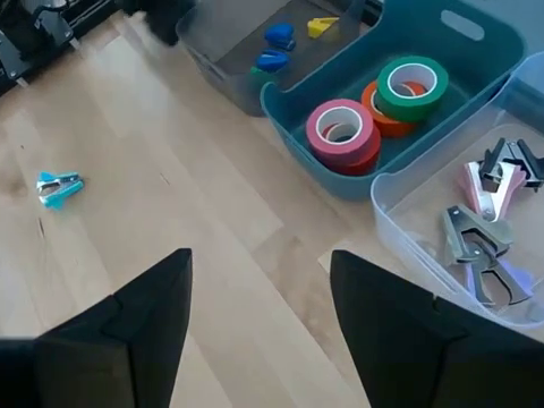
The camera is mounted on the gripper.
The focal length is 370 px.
If I flick the tape sideways toward whichever left-or-right border of the image is closest, does it go left or right?
[A] right
[B] left
Answer: A
To shove the tape toward the middle of the image, which side of it do you press on, left or right?
[A] right
[B] left
Answer: A
